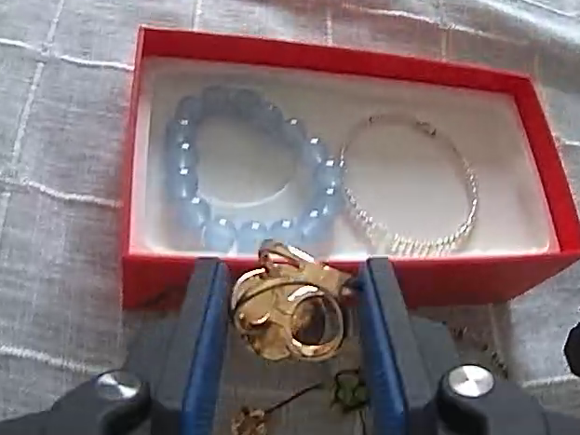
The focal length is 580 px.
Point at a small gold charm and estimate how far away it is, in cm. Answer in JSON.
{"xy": [290, 301], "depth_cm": 11.9}
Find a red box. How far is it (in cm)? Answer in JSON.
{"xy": [461, 276], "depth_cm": 20.5}
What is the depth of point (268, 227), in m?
0.197
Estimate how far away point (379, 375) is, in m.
0.086
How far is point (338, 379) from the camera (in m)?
0.207
